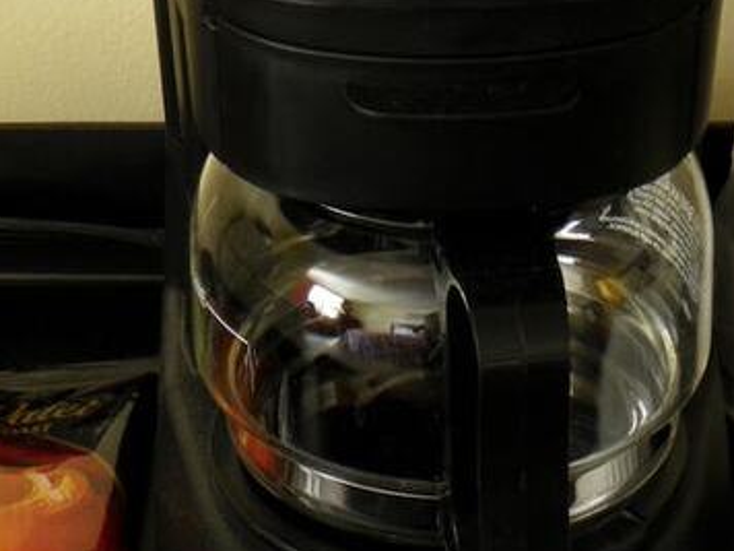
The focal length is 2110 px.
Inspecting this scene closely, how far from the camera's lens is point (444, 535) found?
634 mm

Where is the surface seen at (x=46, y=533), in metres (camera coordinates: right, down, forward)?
(-0.11, 0.09, 0.74)

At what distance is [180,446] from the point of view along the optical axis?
2.34 ft

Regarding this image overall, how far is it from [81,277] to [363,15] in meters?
0.39

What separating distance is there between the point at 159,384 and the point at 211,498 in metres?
0.11

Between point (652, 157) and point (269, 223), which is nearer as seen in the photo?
point (652, 157)

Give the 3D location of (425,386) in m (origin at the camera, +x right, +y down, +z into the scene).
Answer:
(0.02, 0.04, 0.71)

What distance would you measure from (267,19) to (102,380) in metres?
0.30

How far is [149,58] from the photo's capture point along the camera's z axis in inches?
36.9

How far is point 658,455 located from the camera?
70cm

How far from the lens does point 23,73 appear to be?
3.08 ft

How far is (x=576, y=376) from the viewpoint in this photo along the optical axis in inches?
28.4

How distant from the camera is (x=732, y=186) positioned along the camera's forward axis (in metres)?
0.75

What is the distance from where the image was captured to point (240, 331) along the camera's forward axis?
2.39 ft

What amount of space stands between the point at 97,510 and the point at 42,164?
8.2 inches

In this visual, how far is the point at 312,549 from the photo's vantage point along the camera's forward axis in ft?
2.16

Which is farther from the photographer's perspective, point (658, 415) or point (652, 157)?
point (658, 415)

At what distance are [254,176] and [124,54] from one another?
1.22 feet

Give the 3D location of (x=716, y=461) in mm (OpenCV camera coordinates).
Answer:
(117, 62, 707)

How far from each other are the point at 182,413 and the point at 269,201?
8 centimetres

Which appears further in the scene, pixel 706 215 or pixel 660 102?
pixel 706 215
